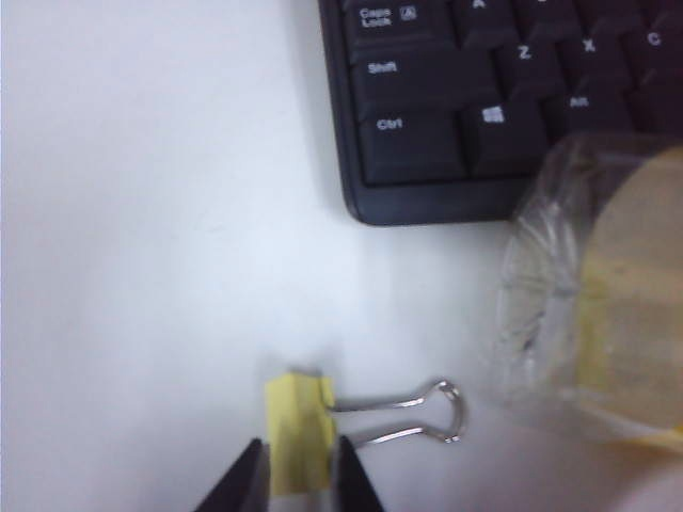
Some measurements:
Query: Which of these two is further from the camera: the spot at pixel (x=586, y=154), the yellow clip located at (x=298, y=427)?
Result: yellow clip located at (x=298, y=427)
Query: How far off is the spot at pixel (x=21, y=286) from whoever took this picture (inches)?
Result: 5
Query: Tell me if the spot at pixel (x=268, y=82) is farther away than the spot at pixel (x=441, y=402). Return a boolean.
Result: true
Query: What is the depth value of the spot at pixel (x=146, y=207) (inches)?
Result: 6
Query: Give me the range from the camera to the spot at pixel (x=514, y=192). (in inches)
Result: 5
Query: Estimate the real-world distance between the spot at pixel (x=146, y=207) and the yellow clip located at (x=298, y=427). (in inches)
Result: 3
